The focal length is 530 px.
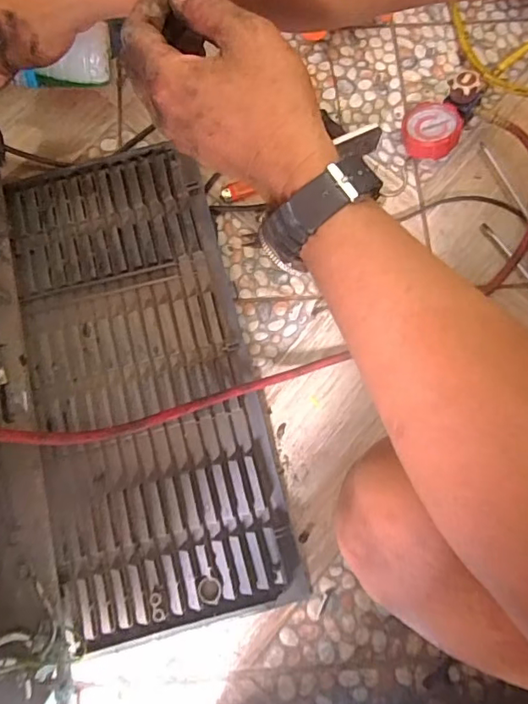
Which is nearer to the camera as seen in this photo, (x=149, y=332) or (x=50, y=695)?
(x=50, y=695)

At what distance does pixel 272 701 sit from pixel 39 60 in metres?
0.66

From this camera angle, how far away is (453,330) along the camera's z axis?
0.25 m

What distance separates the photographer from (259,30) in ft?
0.80

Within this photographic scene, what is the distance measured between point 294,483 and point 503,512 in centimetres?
41.3

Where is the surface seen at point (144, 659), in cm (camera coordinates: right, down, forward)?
(-12.9, 31.6, 60.1)

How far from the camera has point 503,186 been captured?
0.70 metres

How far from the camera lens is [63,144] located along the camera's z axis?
66.3cm

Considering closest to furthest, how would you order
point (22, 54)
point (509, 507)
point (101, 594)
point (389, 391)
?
point (509, 507) < point (389, 391) < point (22, 54) < point (101, 594)

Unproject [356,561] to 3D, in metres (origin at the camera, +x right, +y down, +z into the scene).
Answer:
(0.052, 0.119, 0.338)

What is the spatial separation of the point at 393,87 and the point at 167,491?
60.7 centimetres

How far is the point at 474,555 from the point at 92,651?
0.48 meters

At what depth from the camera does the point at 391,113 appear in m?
0.70

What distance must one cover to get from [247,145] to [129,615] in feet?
1.72

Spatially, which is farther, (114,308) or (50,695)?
(114,308)

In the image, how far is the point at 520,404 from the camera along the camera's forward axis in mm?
239

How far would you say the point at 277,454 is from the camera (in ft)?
2.09

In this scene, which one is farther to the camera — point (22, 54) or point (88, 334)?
point (88, 334)

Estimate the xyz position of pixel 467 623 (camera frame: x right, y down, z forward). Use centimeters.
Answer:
(10.3, 13.6, 30.8)

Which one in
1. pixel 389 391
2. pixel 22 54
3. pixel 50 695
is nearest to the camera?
pixel 389 391

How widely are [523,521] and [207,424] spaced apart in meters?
0.43

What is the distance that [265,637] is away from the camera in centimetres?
61.5

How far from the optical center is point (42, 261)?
2.028ft
